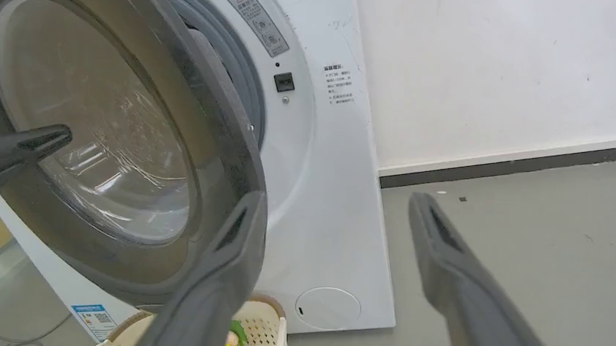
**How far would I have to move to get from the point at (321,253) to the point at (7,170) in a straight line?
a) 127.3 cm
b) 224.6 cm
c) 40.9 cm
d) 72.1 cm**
c

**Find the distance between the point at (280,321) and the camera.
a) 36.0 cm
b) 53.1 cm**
b

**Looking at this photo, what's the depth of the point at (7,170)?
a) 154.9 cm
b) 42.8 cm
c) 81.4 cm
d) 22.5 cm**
d

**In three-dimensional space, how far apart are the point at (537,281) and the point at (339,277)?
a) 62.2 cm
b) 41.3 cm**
b

